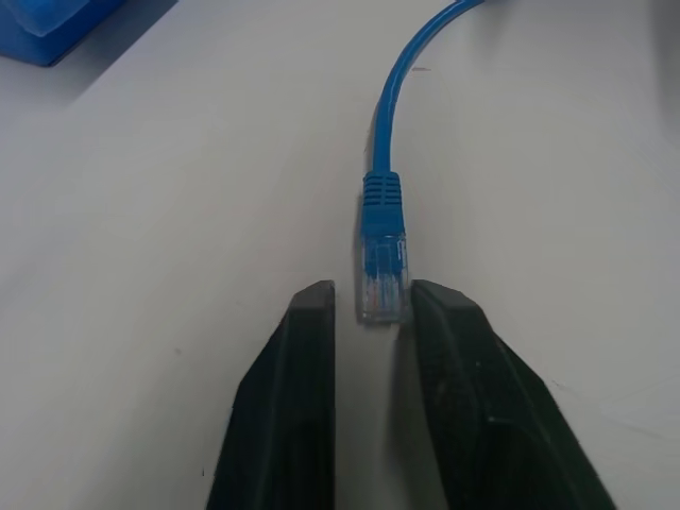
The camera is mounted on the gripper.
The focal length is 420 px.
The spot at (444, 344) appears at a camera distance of seventy-two millimetres.
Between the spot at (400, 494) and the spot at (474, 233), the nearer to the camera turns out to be the spot at (400, 494).
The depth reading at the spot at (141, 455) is eighty-seven millimetres.
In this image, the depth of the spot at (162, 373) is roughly ninety-six millimetres.
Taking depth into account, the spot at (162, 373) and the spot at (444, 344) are sixty-four millimetres apart.
